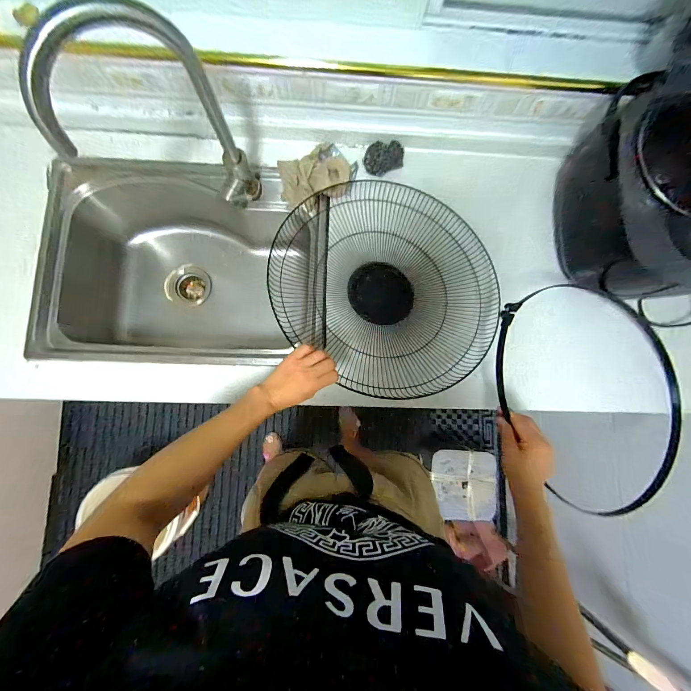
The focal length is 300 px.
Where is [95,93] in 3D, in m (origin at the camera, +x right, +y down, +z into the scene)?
(-0.483, -0.487, 0.585)

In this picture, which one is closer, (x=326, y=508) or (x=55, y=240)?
(x=326, y=508)

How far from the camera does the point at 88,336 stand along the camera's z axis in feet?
2.245

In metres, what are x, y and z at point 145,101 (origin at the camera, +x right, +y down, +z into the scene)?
(-0.397, -0.484, 0.601)

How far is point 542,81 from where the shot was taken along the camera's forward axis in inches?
21.55

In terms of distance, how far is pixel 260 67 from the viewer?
0.529m

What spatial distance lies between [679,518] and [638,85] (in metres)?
0.904

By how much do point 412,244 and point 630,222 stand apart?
35.6 centimetres

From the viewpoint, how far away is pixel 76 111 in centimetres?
59.2

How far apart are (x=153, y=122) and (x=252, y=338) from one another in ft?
1.642

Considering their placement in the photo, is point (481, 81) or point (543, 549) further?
point (481, 81)

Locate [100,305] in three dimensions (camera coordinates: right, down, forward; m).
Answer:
(-0.572, -0.094, 0.706)

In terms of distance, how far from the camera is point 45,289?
60.8 centimetres

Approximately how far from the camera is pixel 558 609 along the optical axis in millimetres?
372

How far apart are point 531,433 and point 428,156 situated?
0.598 m

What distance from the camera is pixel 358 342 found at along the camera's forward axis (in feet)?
2.016

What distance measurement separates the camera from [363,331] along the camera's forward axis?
620 mm

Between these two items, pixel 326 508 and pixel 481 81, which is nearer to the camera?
pixel 326 508

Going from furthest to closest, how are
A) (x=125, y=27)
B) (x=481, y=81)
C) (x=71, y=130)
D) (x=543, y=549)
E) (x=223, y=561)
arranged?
1. (x=71, y=130)
2. (x=481, y=81)
3. (x=543, y=549)
4. (x=125, y=27)
5. (x=223, y=561)

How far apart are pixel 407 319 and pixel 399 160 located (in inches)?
13.85

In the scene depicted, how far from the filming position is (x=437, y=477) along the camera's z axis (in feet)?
3.695

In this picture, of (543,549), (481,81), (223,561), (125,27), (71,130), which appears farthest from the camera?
(71,130)

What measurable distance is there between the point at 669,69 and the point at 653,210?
0.236m
